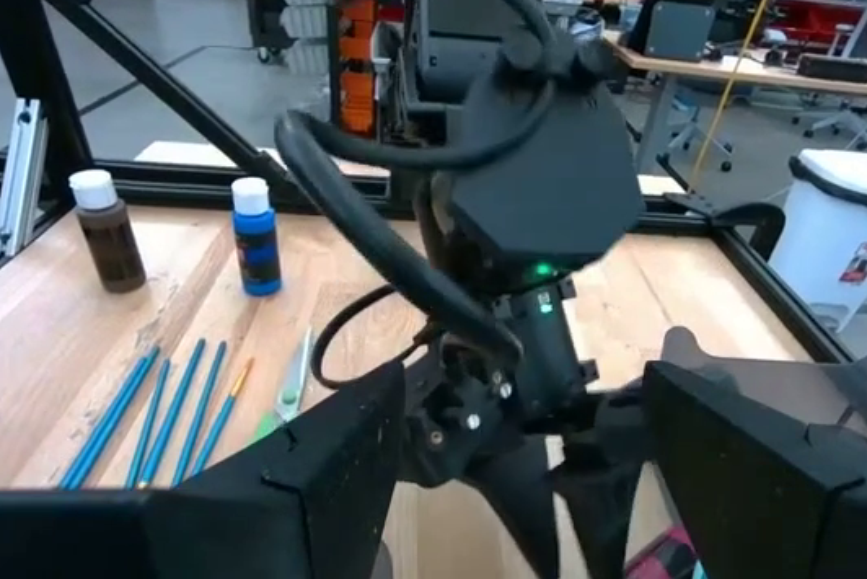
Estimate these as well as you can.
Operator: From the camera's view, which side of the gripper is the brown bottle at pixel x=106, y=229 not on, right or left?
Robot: right
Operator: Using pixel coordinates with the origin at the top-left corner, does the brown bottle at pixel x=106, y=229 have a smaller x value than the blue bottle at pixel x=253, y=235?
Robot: yes
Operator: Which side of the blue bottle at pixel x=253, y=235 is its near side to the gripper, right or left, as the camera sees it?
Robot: right
